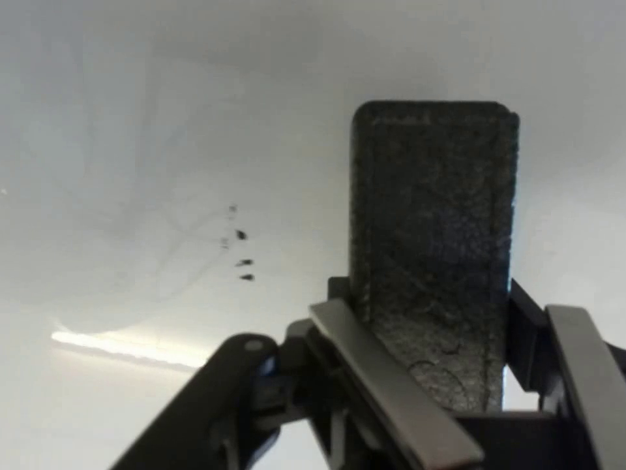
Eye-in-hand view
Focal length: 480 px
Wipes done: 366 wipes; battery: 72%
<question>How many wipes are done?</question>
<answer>366 wipes</answer>
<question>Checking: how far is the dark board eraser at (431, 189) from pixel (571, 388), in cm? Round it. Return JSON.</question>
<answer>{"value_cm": 7}</answer>
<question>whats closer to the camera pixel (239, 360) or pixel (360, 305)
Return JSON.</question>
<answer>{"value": "pixel (239, 360)"}</answer>
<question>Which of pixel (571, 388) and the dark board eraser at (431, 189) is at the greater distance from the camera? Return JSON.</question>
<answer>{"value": "dark board eraser at (431, 189)"}</answer>
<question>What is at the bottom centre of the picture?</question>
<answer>Gripper jaws</answer>
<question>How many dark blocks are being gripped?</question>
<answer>One</answer>
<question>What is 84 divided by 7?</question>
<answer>12</answer>
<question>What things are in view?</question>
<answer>A dark rectangular block held in black and grey gripper jaws, in front of a shiny whitish surface with small black marks and a bright streak of light.</answer>
